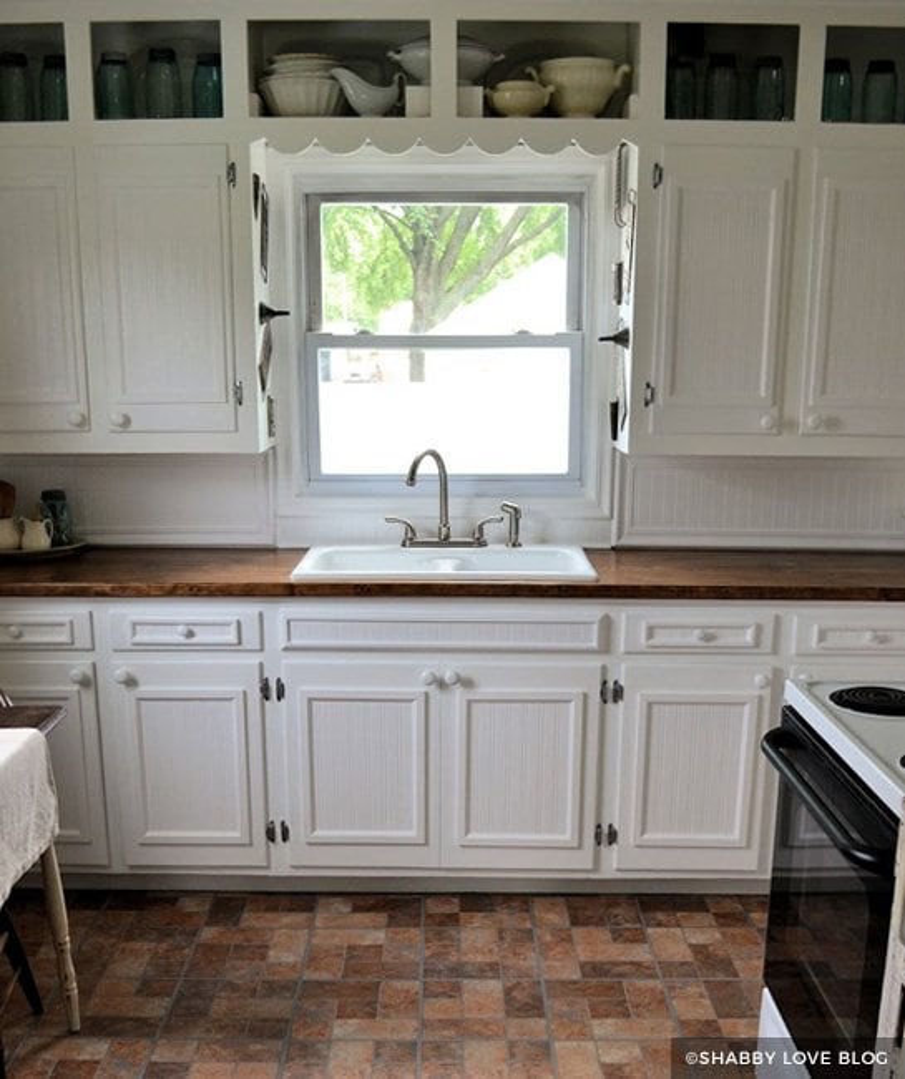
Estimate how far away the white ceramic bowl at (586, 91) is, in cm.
268.9
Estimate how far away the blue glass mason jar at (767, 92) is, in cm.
269.1
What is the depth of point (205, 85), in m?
2.668
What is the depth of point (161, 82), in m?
2.705
